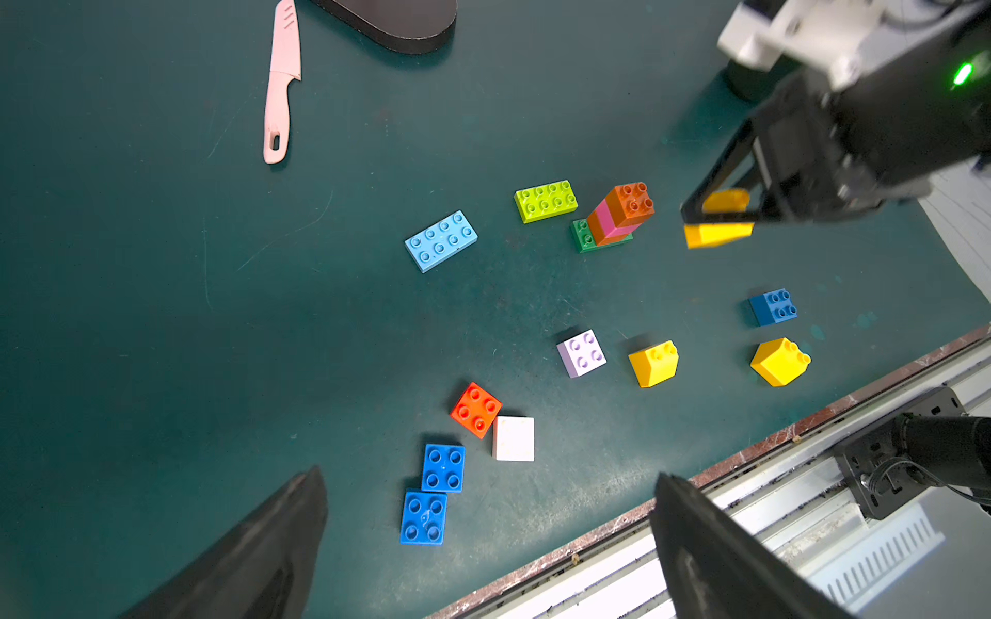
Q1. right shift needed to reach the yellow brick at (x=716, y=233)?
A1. yep

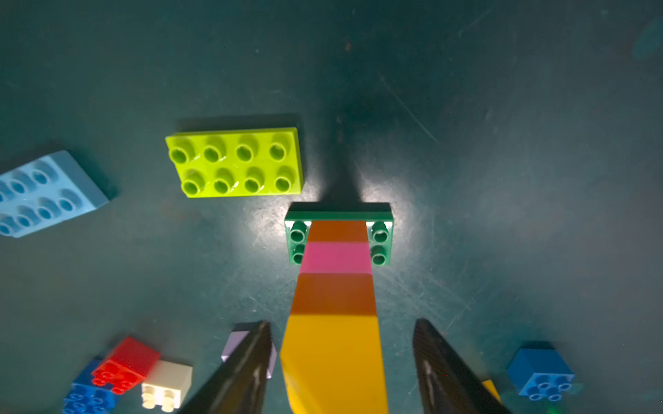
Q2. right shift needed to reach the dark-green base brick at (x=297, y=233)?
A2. nope

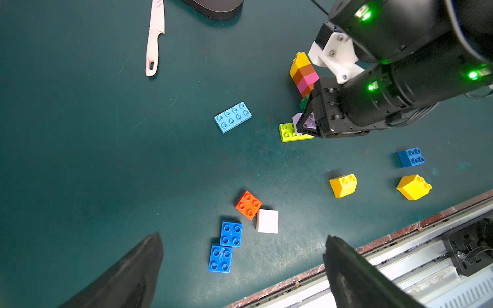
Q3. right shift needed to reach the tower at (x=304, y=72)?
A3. yep

